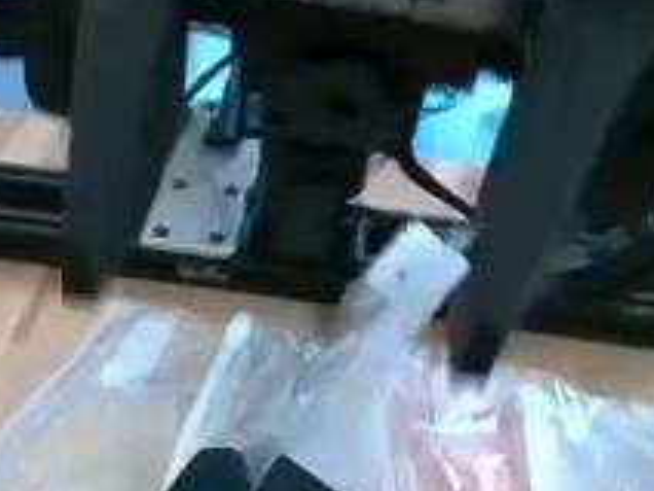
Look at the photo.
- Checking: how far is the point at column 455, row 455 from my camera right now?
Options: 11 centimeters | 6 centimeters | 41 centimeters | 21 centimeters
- 41 centimeters
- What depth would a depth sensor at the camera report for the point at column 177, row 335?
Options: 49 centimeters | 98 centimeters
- 49 centimeters
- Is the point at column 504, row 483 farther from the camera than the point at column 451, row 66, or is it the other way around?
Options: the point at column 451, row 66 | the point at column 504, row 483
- the point at column 504, row 483
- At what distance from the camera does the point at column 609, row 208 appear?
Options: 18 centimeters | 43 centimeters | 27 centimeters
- 18 centimeters
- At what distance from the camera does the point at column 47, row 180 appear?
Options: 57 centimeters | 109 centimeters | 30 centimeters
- 57 centimeters
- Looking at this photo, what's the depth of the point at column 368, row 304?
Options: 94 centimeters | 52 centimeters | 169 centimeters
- 52 centimeters
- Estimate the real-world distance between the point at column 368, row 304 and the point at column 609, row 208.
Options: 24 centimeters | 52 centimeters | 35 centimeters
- 35 centimeters
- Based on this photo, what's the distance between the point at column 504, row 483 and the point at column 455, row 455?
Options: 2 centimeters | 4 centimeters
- 2 centimeters
